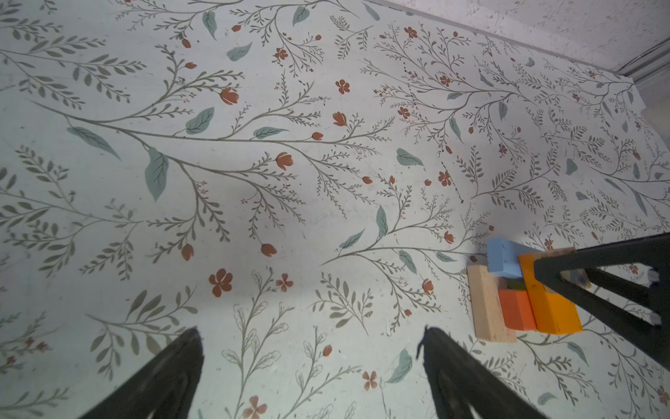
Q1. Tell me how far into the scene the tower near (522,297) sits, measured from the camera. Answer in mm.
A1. 197 mm, roughly.

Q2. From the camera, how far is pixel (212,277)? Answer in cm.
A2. About 16.9 cm.

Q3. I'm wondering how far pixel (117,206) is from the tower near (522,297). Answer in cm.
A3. That's roughly 32.3 cm.

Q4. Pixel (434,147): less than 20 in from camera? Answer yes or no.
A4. Yes

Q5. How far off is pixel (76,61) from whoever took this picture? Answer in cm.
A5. Its depth is about 18.8 cm.

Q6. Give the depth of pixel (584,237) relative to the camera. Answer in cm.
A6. That's 28.4 cm.

